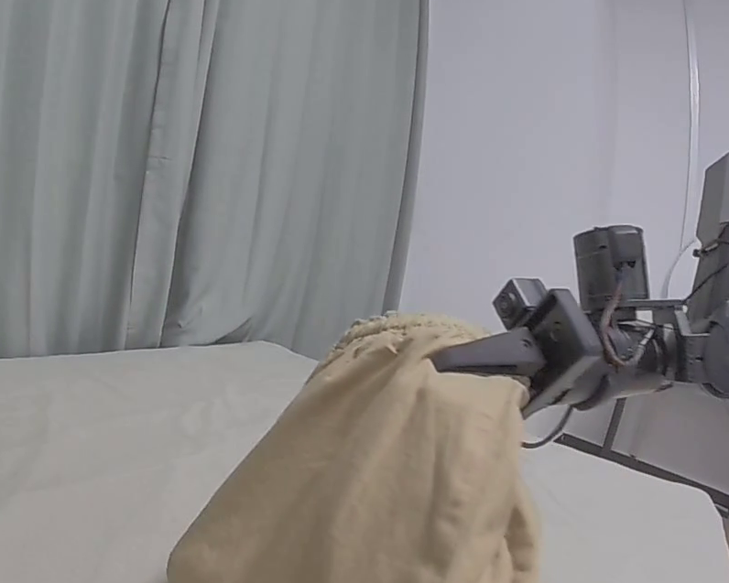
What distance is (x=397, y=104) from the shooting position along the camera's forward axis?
2179 millimetres

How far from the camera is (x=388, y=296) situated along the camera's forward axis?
7.566 feet

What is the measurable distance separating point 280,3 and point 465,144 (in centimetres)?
108.0

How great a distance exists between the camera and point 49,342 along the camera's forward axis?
1059 millimetres

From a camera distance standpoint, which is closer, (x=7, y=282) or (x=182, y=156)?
(x=7, y=282)

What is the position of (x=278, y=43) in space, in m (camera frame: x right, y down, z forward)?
(-0.237, -0.851, 1.579)

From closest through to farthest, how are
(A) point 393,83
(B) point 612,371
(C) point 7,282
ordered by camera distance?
(B) point 612,371 < (C) point 7,282 < (A) point 393,83

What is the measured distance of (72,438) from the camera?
59.0 cm

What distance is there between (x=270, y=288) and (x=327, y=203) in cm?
41.0

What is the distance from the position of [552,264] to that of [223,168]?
150.1cm

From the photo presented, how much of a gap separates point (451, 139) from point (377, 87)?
46.5 centimetres

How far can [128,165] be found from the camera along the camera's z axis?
1.203 meters

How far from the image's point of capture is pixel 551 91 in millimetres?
2213

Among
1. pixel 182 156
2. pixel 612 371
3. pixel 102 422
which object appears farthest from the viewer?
pixel 182 156

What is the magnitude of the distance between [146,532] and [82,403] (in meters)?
0.433

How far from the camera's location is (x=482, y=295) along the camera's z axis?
229.6 cm

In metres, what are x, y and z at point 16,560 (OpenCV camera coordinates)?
(-0.300, 0.240, 0.301)

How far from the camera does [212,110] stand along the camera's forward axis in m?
1.393

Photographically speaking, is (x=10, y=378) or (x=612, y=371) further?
(x=10, y=378)

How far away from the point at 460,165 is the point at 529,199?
34.5cm

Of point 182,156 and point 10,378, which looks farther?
point 182,156

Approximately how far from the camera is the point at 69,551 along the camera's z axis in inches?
13.54

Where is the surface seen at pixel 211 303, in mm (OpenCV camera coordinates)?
(-478, 29, 1473)
